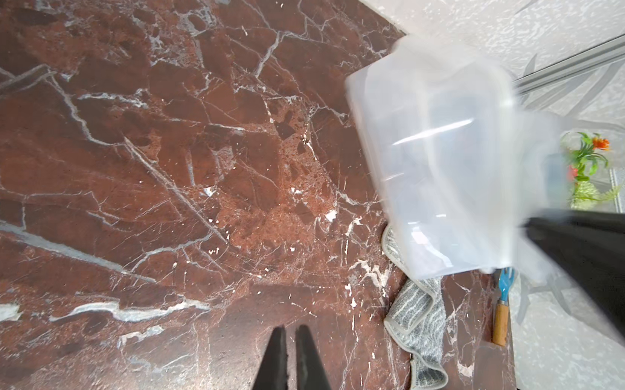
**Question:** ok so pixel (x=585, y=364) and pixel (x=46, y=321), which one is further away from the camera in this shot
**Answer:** pixel (x=585, y=364)

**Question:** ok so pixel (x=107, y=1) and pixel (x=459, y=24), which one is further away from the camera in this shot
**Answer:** pixel (x=459, y=24)

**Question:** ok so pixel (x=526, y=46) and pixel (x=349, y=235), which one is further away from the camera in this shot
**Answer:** pixel (x=526, y=46)

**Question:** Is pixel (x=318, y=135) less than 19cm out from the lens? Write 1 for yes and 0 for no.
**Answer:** 0

